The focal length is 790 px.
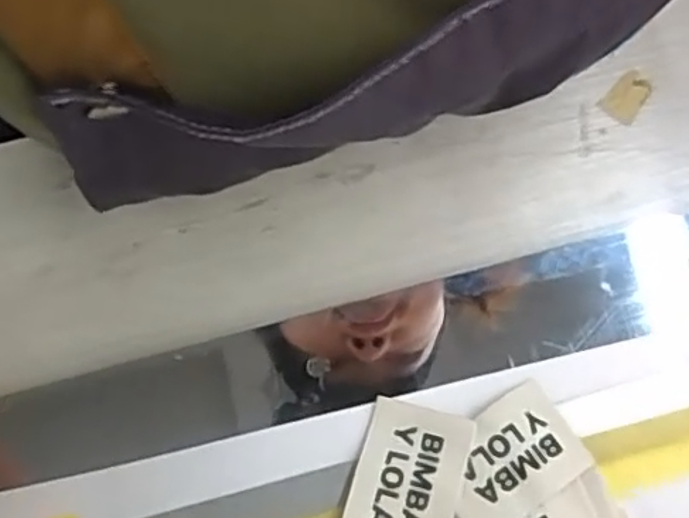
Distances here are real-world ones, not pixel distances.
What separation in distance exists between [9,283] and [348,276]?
14.7 cm

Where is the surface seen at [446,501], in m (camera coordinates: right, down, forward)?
(0.039, 0.092, 0.297)

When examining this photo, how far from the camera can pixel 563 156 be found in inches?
13.96

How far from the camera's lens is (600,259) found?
1.072 ft

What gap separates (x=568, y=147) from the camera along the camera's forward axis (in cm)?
35.6

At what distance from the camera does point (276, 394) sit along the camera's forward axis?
25.07 inches

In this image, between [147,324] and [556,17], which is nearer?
[556,17]

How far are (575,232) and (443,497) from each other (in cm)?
13.1

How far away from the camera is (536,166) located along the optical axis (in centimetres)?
35.5

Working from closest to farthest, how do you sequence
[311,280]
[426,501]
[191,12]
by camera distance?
[191,12]
[426,501]
[311,280]

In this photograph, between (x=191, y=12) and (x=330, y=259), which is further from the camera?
(x=330, y=259)

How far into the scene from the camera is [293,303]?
34.7 centimetres

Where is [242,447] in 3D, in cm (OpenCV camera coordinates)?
(-4.0, 7.5, 31.4)

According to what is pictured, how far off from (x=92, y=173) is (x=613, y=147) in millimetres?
223

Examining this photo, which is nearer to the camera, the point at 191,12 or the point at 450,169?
the point at 191,12

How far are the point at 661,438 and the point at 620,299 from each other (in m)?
0.058

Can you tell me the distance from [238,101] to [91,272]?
5.39 inches

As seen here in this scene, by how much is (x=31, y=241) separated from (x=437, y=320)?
37.6 centimetres

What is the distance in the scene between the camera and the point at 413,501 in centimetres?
29.8

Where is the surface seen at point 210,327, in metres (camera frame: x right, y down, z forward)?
(-0.058, 0.030, 0.349)

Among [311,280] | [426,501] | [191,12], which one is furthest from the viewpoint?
[311,280]

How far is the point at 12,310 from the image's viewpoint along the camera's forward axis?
0.350m

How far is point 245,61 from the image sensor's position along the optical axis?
0.250 meters
